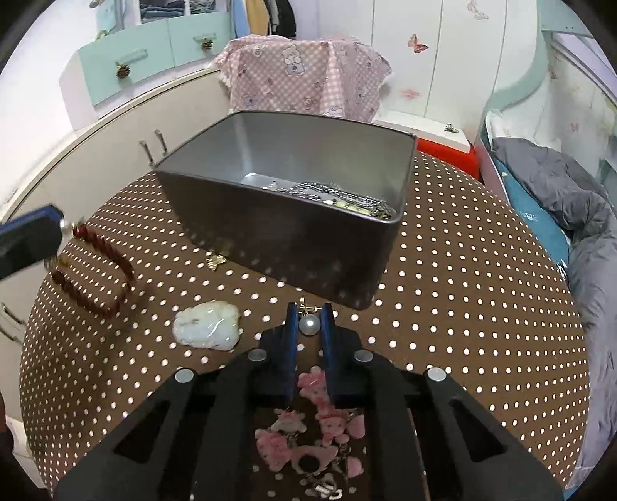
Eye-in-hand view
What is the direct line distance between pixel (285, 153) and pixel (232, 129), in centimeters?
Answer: My estimate is 4.9 centimeters.
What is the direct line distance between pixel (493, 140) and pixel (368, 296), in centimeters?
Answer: My estimate is 136.4 centimeters.
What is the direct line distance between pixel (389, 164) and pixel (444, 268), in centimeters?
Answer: My estimate is 8.1 centimeters.
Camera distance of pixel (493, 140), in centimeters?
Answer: About 87.7 centimeters.
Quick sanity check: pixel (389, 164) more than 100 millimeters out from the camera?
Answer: yes
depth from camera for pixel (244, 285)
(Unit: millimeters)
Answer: Around 144 millimeters.
